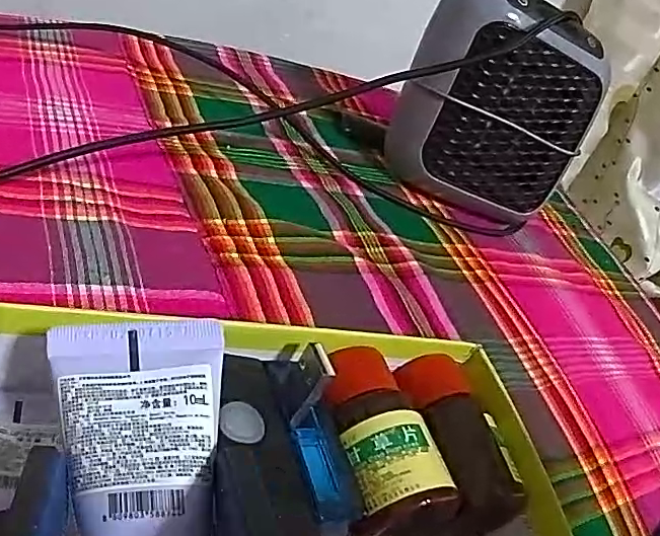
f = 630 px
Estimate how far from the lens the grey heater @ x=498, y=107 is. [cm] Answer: ~32.9 cm
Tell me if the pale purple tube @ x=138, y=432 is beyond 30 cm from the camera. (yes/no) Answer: no
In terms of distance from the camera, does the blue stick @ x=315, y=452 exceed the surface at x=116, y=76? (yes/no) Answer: no
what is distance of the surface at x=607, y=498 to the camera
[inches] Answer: ~9.7 in
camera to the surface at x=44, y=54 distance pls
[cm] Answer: ~30.8 cm
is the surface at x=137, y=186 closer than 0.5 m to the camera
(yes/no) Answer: yes
